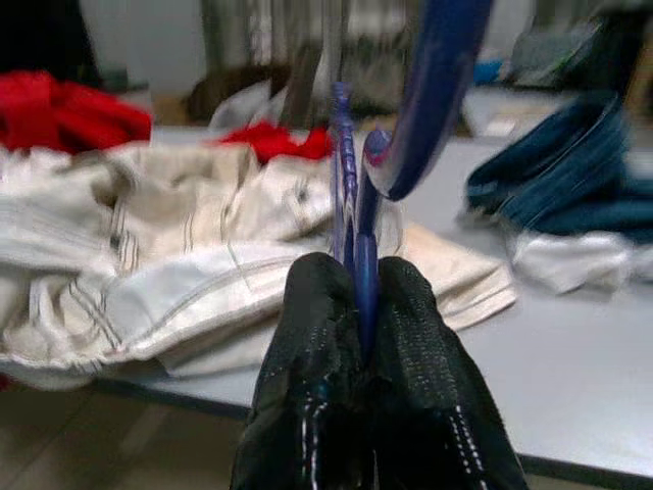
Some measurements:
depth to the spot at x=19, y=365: 266 millimeters.
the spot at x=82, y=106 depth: 537 millimeters.
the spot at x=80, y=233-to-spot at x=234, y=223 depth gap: 69 millimeters.
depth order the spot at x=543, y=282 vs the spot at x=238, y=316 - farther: The spot at x=543, y=282.
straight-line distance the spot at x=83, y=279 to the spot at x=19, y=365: 75 millimeters.
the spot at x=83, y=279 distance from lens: 322 millimeters.
